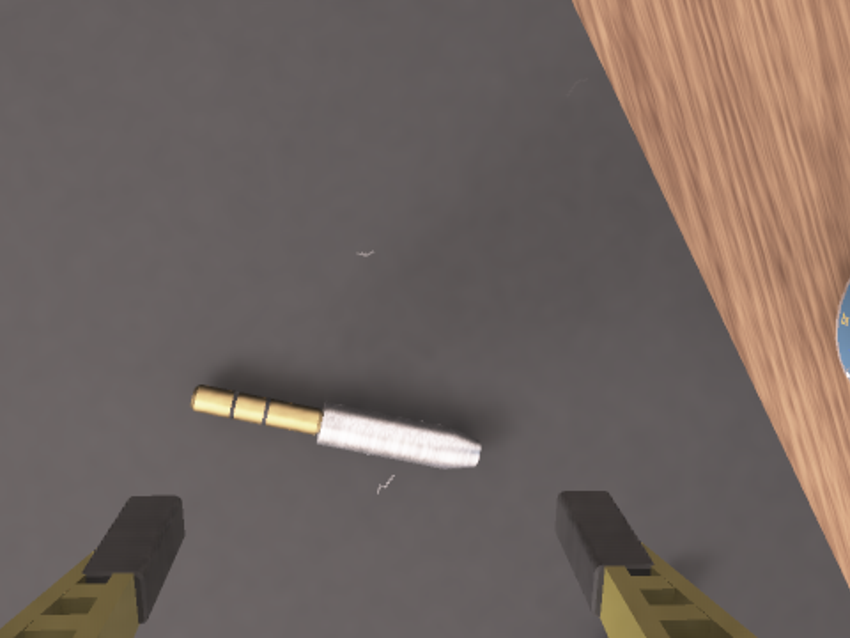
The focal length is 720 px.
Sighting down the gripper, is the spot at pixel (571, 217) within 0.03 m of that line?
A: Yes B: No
B: No
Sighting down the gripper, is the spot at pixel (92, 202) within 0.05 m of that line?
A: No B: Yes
A: No
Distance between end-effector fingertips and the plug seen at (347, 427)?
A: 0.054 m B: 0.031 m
B: 0.031 m
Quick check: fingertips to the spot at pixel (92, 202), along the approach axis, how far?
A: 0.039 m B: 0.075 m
A: 0.039 m
